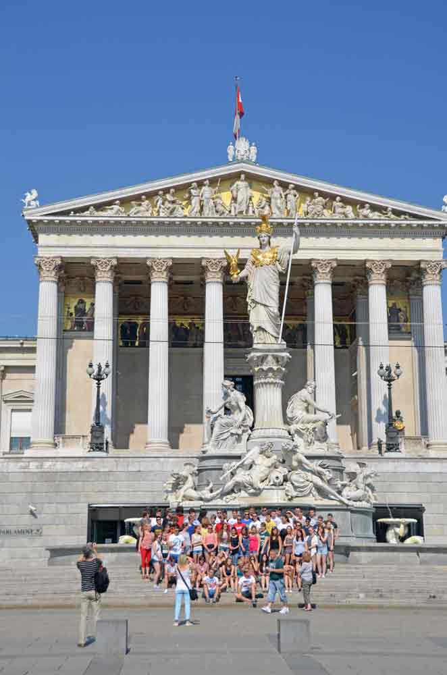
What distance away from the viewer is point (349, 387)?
198 feet

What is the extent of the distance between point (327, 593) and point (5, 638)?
887cm

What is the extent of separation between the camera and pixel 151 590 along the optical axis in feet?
76.4

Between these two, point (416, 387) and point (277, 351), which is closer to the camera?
point (277, 351)

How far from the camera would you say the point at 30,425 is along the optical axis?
222 ft

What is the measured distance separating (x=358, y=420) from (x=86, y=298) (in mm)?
17248

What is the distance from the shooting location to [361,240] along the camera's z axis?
2189 inches

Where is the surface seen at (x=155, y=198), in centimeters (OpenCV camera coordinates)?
(-381, -779, 5569)

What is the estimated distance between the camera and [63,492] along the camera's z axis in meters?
40.5

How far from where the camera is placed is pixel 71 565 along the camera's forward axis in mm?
27234

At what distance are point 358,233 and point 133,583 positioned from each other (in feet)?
115

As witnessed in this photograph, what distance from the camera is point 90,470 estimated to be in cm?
4200

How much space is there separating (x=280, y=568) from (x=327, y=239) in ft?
124

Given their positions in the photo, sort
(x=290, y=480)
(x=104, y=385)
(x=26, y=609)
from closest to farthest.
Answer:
(x=26, y=609) < (x=290, y=480) < (x=104, y=385)

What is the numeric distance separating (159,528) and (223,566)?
2.52 metres

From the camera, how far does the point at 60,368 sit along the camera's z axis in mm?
55500

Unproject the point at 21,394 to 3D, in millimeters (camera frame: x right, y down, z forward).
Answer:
(-13883, 3930, 68312)

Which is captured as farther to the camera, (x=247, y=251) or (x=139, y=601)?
(x=247, y=251)

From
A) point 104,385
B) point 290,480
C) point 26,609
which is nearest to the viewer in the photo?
point 26,609

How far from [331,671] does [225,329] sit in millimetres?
49160

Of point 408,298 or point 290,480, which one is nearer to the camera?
point 290,480

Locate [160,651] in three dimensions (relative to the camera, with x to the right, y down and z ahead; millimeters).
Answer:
(-941, 4687, 14789)

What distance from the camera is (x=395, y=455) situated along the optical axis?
44.2m
